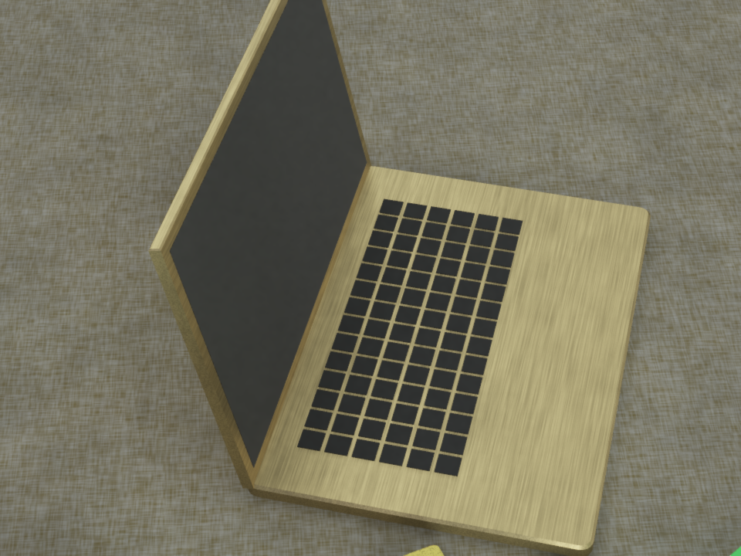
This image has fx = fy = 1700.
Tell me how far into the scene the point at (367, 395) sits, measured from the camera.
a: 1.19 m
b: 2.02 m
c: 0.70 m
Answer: a: 1.19 m
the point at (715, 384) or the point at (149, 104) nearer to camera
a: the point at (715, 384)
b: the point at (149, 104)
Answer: a: the point at (715, 384)
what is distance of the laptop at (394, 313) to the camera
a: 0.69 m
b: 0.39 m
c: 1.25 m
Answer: c: 1.25 m
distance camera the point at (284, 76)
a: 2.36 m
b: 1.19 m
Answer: b: 1.19 m
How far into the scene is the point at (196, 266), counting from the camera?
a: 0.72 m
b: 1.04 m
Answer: b: 1.04 m
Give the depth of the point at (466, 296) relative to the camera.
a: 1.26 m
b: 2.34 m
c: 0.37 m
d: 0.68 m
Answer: a: 1.26 m
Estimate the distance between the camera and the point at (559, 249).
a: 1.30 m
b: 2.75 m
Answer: a: 1.30 m
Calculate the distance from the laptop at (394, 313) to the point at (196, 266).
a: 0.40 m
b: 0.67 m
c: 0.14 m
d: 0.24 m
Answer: d: 0.24 m
